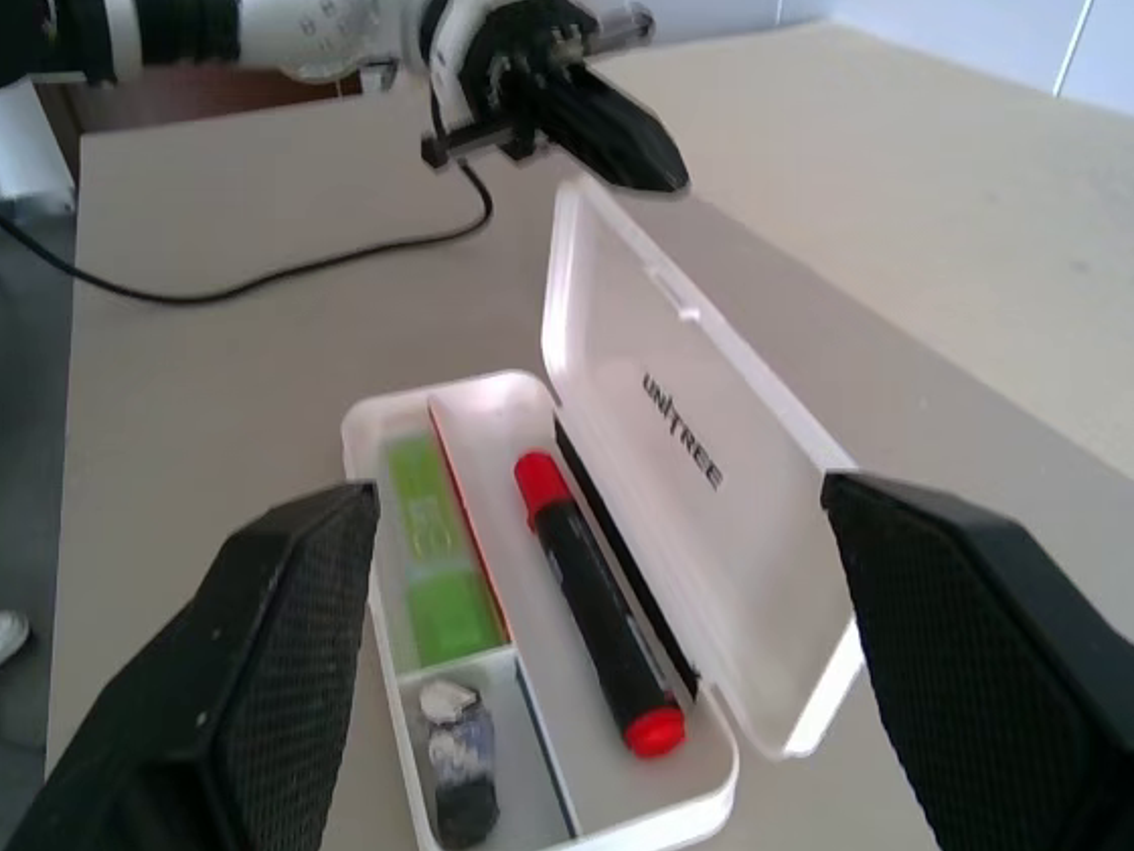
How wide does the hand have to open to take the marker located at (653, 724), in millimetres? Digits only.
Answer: 16
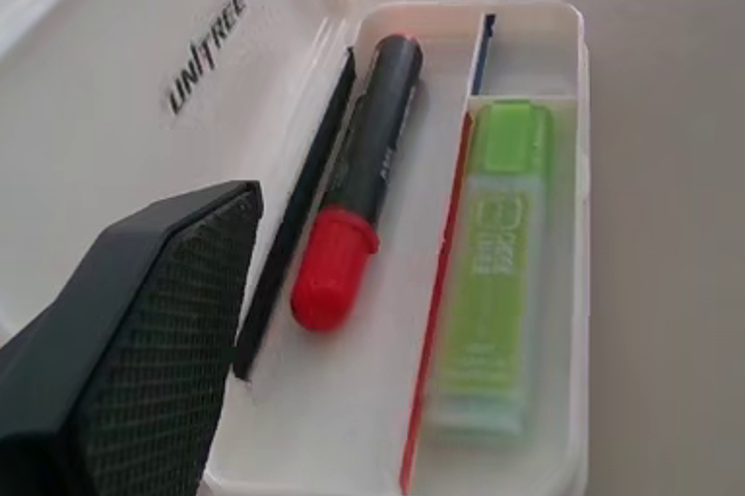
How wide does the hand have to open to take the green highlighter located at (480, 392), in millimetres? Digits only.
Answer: 23
